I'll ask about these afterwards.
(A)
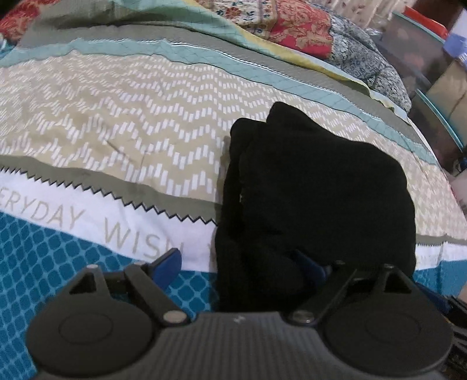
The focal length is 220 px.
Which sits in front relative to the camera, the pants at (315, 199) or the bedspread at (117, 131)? the pants
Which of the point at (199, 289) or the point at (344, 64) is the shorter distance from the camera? the point at (199, 289)
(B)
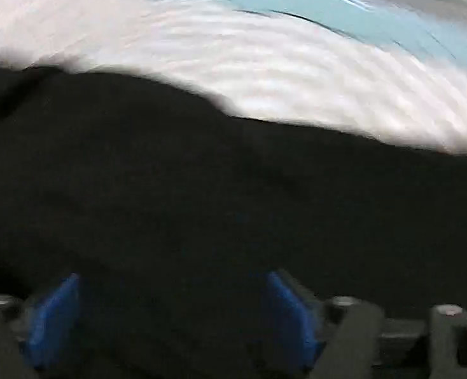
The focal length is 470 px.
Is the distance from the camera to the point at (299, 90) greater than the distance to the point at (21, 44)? nope
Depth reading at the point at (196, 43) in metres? ~0.436 m
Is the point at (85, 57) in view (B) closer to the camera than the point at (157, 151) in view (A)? nope
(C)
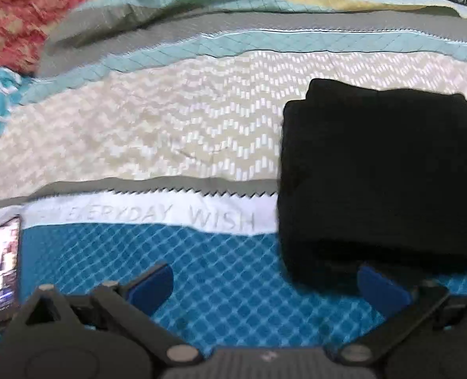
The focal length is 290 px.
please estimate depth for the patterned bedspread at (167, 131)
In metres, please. ~0.343 m
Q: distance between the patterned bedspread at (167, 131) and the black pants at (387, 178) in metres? ~0.249 m
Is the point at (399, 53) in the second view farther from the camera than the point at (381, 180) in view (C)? yep
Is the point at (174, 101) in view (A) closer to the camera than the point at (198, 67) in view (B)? yep
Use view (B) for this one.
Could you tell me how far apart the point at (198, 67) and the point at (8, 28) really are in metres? ~0.283 m
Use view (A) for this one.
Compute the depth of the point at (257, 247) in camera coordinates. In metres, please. ~0.137 m
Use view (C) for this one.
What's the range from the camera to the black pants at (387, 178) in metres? ~0.204 m
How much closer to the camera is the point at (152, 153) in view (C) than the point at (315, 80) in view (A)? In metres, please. 0.108 m
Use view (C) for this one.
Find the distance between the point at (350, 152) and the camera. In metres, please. ~0.223 m
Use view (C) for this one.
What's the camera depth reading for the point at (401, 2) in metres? ~0.494 m
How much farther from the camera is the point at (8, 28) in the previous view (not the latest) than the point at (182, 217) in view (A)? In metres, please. 0.347 m
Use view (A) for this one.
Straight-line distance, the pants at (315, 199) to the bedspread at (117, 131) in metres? ~0.179 m
